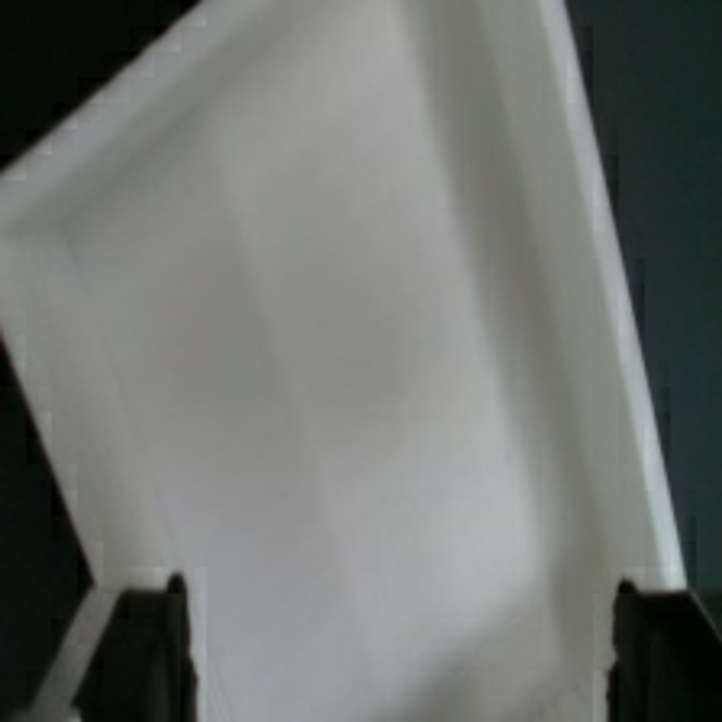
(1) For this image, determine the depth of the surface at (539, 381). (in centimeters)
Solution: approx. 14.0 cm
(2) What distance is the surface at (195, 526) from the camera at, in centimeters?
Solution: approx. 13.2 cm
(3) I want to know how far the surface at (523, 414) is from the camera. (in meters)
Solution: approx. 0.140 m
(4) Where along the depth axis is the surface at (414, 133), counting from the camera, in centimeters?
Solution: approx. 13.0 cm
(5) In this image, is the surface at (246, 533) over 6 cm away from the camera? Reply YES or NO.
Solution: YES
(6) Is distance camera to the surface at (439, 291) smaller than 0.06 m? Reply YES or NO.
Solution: NO
